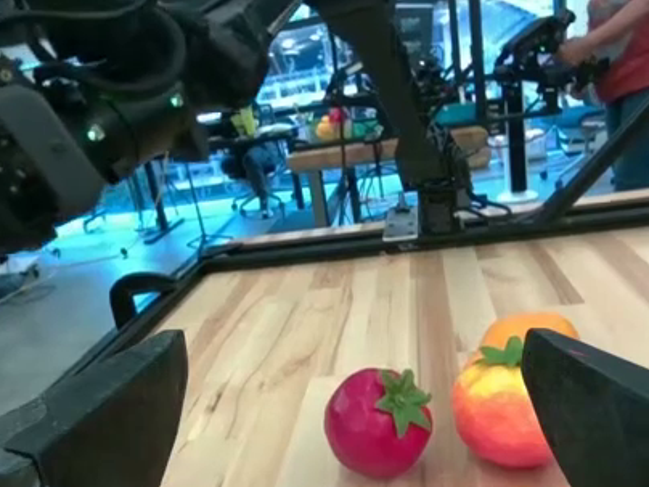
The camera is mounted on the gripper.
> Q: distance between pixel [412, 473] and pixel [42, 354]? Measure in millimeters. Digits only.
2914
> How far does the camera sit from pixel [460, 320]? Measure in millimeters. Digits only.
529
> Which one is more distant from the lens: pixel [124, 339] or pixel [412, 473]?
pixel [124, 339]
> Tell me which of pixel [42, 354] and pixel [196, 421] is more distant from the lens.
pixel [42, 354]
